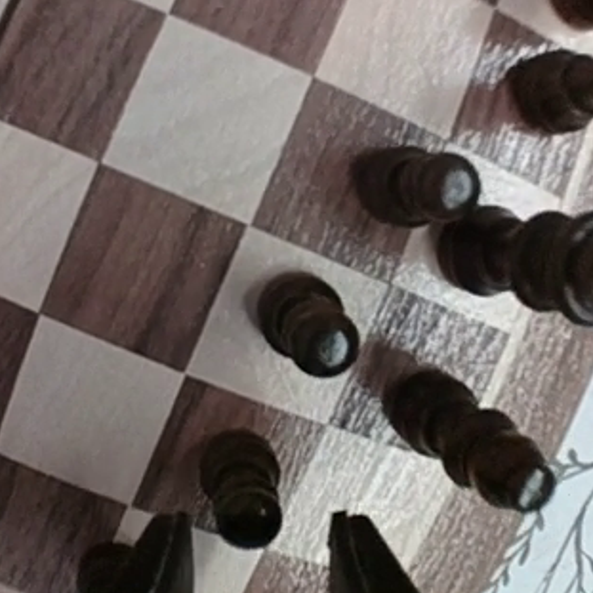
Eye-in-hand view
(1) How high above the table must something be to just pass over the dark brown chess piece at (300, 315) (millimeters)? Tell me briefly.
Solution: It reaches 51 mm.
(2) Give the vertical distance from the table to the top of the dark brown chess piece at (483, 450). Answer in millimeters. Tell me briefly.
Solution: Its top is 67 mm up.
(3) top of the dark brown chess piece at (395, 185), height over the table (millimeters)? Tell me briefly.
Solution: It reaches 52 mm.
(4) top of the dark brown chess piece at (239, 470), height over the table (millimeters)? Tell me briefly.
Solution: It reaches 52 mm.
